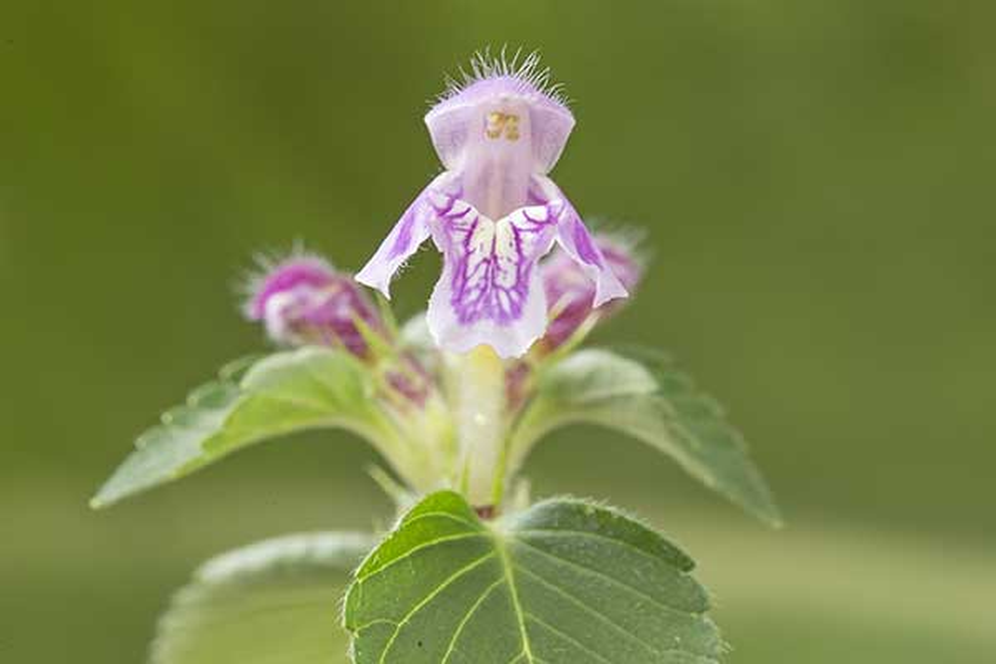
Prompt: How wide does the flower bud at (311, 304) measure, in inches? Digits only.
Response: 0.3

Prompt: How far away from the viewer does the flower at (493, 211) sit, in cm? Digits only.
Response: 13.4

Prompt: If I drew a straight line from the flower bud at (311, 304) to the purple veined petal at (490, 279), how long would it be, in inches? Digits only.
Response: 1.2

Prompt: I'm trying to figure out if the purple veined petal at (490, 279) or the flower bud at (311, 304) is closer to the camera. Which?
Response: purple veined petal

